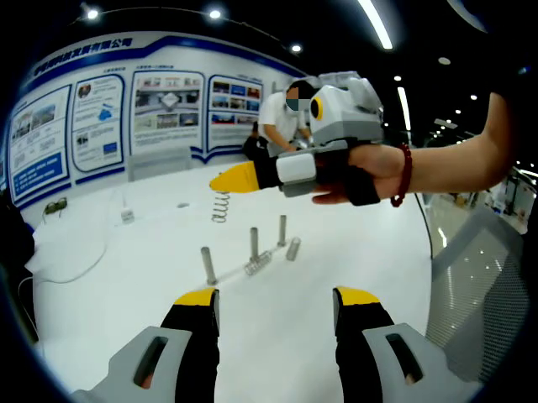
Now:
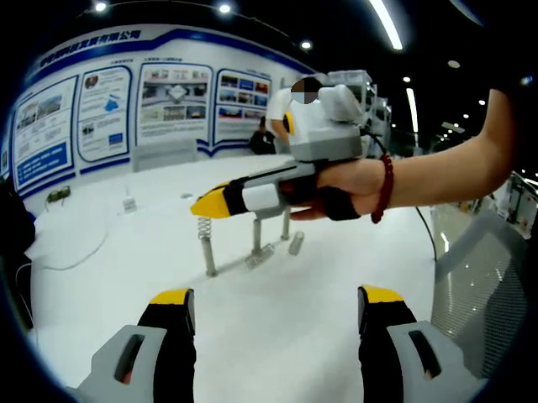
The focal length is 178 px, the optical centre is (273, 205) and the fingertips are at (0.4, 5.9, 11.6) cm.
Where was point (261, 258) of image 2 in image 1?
[260, 265]
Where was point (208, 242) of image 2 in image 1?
[207, 252]
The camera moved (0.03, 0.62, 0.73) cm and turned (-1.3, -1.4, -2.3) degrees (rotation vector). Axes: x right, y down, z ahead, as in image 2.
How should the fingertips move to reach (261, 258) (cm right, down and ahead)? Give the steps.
Same point in image 1: (260, 265)
Lens distortion: small
Without the rotation = (260, 265) rotated by (1.3, 1.4, 2.3) degrees = (262, 260)
Parallax in y = 260 - 258 = 2 px, too small to triangulate
Estimated depth ≈ 25.9 cm
Right of the camera ≈ -1.7 cm
Down from the camera ≈ 7.9 cm
From the fingertips = (right, down, depth) - fingertips = (-1.7, 7.9, 25.9) - (0.4, 5.9, 11.6) = (-2.1, 2.0, 14.3) cm
Between the fingers? no
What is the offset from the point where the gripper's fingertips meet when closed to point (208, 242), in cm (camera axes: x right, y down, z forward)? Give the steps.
Same point in image 1: (207, 252)
Lens distortion: small
Without the rotation = (207, 252) rotated by (1.3, 1.4, 2.3) degrees = (211, 245)
Parallax in x = 211 - 208 = 3 px, too small to triangulate
Estimated depth ≈ 19.7 cm
Right of the camera ≈ -7.6 cm
Down from the camera ≈ 4.3 cm
From the fingertips = (right, down, depth) - fingertips = (-7.6, 4.3, 19.7) - (0.4, 5.9, 11.6) = (-8.0, -1.6, 8.1) cm
Between the fingers? no
